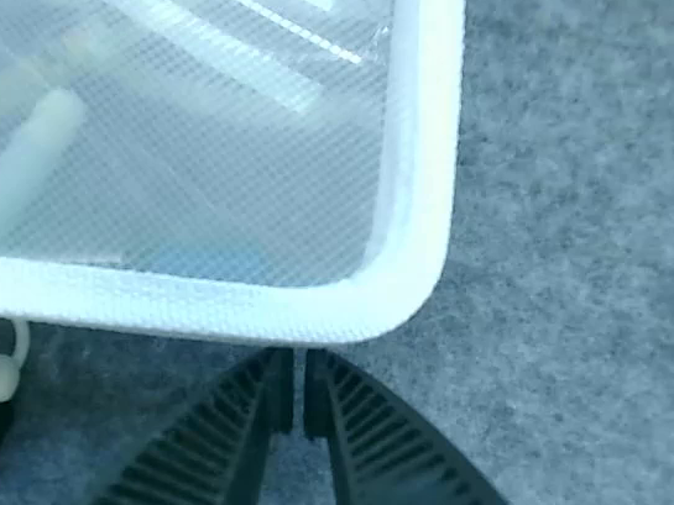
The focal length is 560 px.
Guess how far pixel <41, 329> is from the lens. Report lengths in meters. Roughly 0.137m.
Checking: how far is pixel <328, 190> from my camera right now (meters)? Roughly 0.133m.
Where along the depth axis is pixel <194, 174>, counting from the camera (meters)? Roughly 0.133m.
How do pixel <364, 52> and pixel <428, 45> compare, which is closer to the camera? Pixel <428, 45>.
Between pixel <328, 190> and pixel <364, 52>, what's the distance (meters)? Roughly 0.037m.
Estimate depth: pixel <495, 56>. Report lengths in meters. Roughly 0.140m.
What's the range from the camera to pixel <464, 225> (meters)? Roughly 0.135m.
